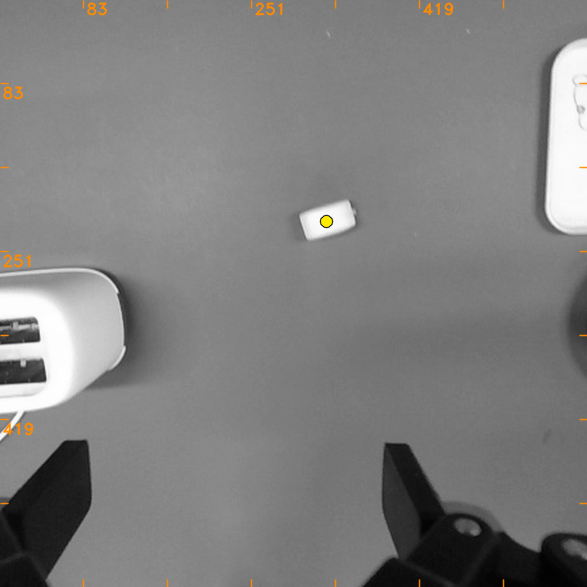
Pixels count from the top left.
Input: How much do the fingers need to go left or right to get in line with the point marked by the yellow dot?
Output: 7.9 cm to the right
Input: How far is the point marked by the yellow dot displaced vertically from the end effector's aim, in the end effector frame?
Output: 9.8 cm up
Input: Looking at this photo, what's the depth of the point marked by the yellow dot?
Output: 57.9 cm
